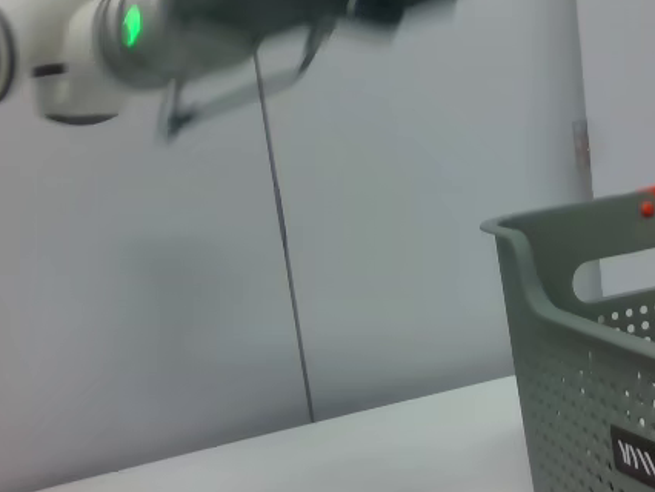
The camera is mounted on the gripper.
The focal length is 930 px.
Question: In this picture, how far from the camera is the spot at pixel (438, 125)? Use a full sentence.
Answer: Along the camera's viewing axis, the spot at pixel (438, 125) is 865 mm out.

Question: How much further from the lens than the spot at pixel (605, 345) is the spot at pixel (108, 466)? Use a full sentence.
Answer: Subtracting the depth of the spot at pixel (605, 345) from that of the spot at pixel (108, 466) gives 394 mm.

Question: How far away from the viewer does the spot at pixel (51, 360) sit? Use a full sentence.
Answer: The estimated depth of the spot at pixel (51, 360) from the camera is 797 mm.

